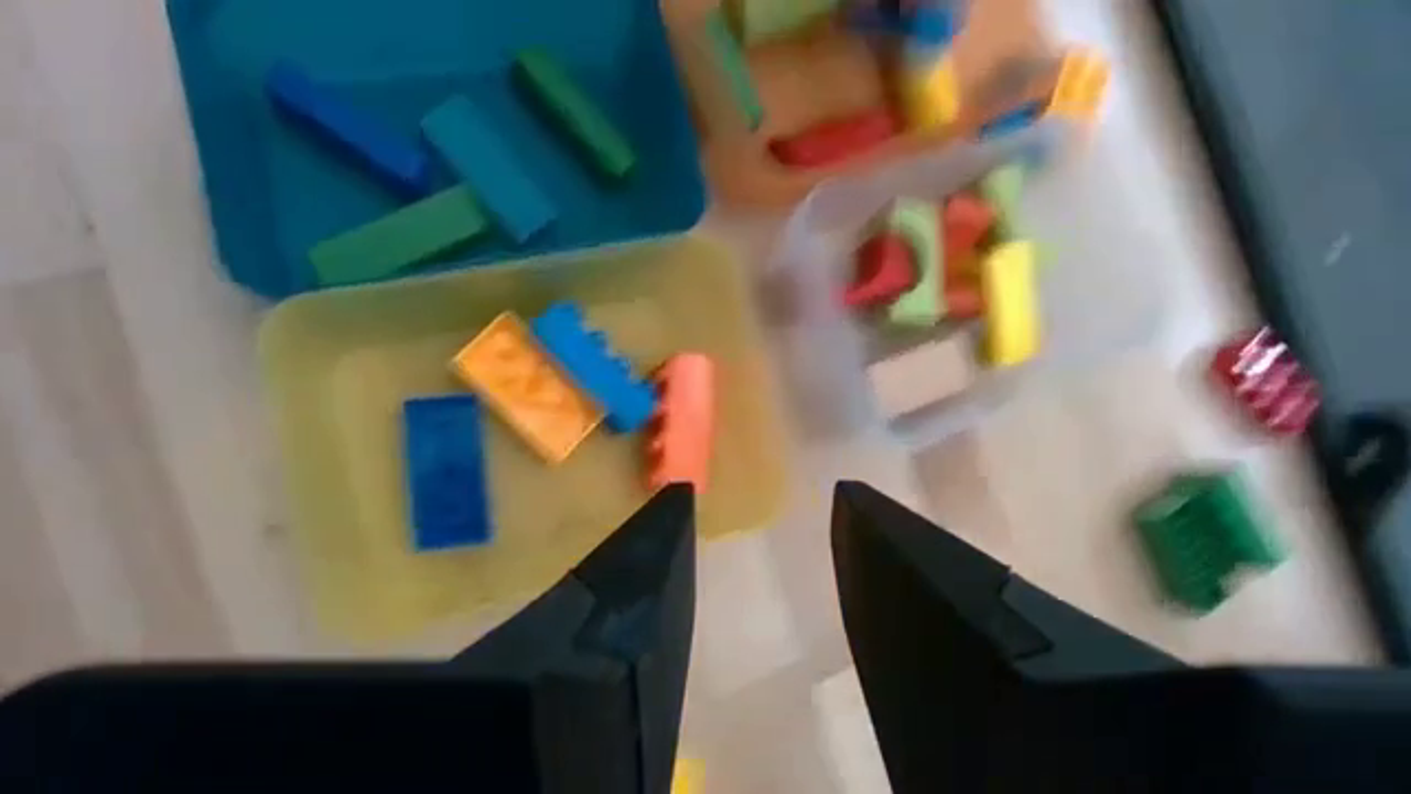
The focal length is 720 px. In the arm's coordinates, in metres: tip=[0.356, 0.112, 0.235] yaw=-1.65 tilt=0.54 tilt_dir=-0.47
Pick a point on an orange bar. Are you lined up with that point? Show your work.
Orange bar: pixel (682, 420)
Going straight down, the gripper lands at: (622, 505)
Error right in the image ≈ 0.025 m
Error up in the image ≈ 0.039 m
Image right, in the arm's axes = (cos(yaw), sin(yaw)) = (cos(-1.65), sin(-1.65)) = (-0.079, -0.997)
Image up, in the arm's axes = (-sin(yaw), cos(yaw)) = (0.997, -0.079)
Move = error right × image right + error up × image up = 0.025 × (-0.079, -0.997) + 0.039 × (0.997, -0.079) = (0.037, -0.028) m
New position = tip + move = (0.356, 0.112) + (0.037, -0.028) = (0.393, 0.084) m
Distance to move = √(0.037² + (-0.028)²) = 0.046 m
Lined up (within 0.02 m)? 0.046 ≥ 0.02, so no
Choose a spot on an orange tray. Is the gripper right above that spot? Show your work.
Orange tray: pixel (1004, 54)
Going straight down, the gripper lands at: (622, 505)
Error right in the image ≈ 0.210 m
Error up in the image ≈ 0.252 m
Image right, in the arm's axes = (cos(yaw), sin(yaw)) = (cos(-1.65), sin(-1.65)) = (-0.079, -0.997)
Image up, in the arm's axes = (-sin(yaw), cos(yaw)) = (0.997, -0.079)
Move = error right × image right + error up × image up = 0.210 × (-0.079, -0.997) + 0.252 × (0.997, -0.079) = (0.235, -0.229) m
New position = tip + move = (0.356, 0.112) + (0.235, -0.229) = (0.591, -0.117) m
Distance to move = √(0.235² + (-0.229)²) = 0.328 m
Lined up (within 0.02 m)? 0.328 ≥ 0.02, so no
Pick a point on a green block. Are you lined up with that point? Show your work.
Green block: pixel (1202, 537)
Going straight down, the gripper lands at: (622, 505)
Error right in the image ≈ 0.337 m
Error up in the image ≈ -0.020 m
Image right, in the arm's axes = (cos(yaw), sin(yaw)) = (cos(-1.65), sin(-1.65)) = (-0.079, -0.997)
Image up, in the arm's axes = (-sin(yaw), cos(yaw)) = (0.997, -0.079)
Move = error right × image right + error up × image up = 0.337 × (-0.079, -0.997) + (-0.020) × (0.997, -0.079) = (-0.047, -0.334) m
New position = tip + move = (0.356, 0.112) + (-0.047, -0.334) = (0.309, -0.222) m
Distance to move = √((-0.047)² + (-0.334)²) = 0.337 m
Lined up (within 0.02 m)? 0.337 ≥ 0.02, so no
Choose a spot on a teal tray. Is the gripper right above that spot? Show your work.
Teal tray: pixel (221, 199)
Going straight down, the gripper lands at: (622, 505)
Error right in the image ≈ -0.164 m
Error up in the image ≈ 0.120 m
Image right, in the arm's axes = (cos(yaw), sin(yaw)) = (cos(-1.65), sin(-1.65)) = (-0.079, -0.997)
Image up, in the arm's axes = (-sin(yaw), cos(yaw)) = (0.997, -0.079)
Move = error right × image right + error up × image up = -0.164 × (-0.079, -0.997) + 0.120 × (0.997, -0.079) = (0.133, 0.154) m
New position = tip + move = (0.356, 0.112) + (0.133, 0.154) = (0.489, 0.266) m
Distance to move = √(0.133² + 0.154²) = 0.203 m
Lined up (within 0.02 m)? 0.203 ≥ 0.02, so no
